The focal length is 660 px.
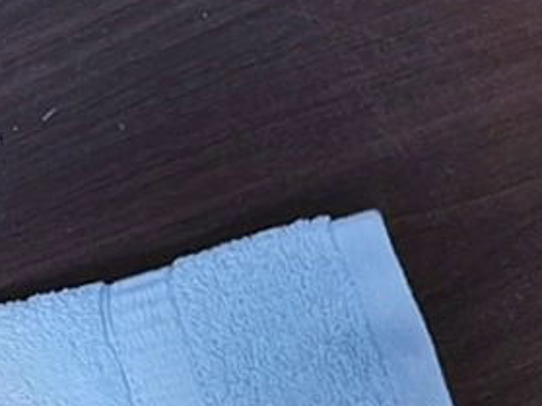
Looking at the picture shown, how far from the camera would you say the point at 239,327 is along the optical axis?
6.86 inches

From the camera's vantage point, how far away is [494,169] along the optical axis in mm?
210

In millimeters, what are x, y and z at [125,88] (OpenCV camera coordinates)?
(-55, -43, 244)

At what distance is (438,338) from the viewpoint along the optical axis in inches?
7.48

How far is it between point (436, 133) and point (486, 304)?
6.1cm

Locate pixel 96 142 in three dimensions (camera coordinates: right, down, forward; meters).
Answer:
(-0.064, -0.022, 0.236)

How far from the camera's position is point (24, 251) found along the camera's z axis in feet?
0.726

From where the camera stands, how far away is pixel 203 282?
180 mm

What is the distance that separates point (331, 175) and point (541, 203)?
0.230 ft

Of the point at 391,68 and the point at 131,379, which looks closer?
the point at 131,379

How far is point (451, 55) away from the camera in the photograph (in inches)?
9.08

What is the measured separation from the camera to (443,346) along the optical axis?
0.189 metres

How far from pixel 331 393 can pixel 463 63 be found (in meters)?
0.129

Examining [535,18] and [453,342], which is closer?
[453,342]

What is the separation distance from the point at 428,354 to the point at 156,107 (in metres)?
0.133

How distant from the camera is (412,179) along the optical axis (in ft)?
0.697

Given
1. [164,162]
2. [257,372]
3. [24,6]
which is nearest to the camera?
[257,372]

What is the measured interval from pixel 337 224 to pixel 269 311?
0.097ft

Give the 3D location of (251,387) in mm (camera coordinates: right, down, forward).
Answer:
(-5, 50, 173)

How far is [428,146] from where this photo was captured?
0.217 meters

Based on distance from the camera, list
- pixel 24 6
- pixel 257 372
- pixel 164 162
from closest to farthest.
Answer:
pixel 257 372 → pixel 164 162 → pixel 24 6

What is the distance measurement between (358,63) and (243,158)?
0.181 ft

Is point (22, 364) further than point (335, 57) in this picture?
No
